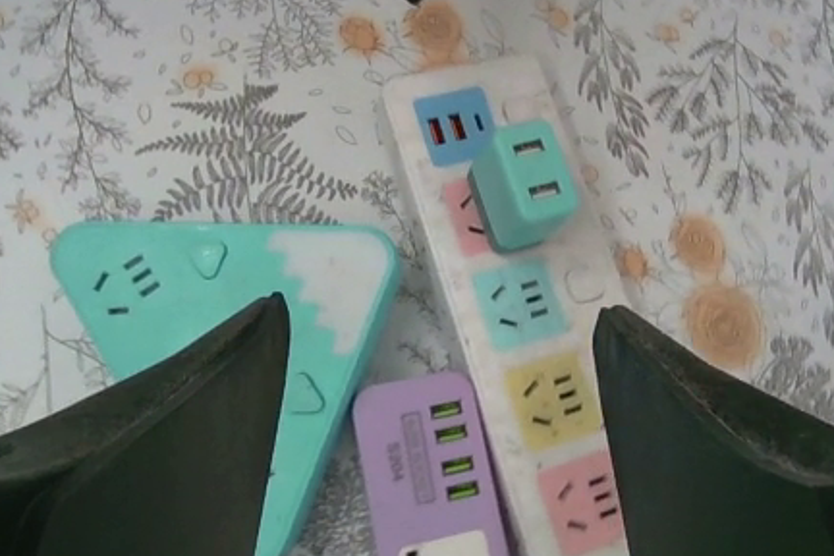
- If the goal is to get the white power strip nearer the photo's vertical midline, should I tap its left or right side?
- right
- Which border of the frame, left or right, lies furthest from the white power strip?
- left
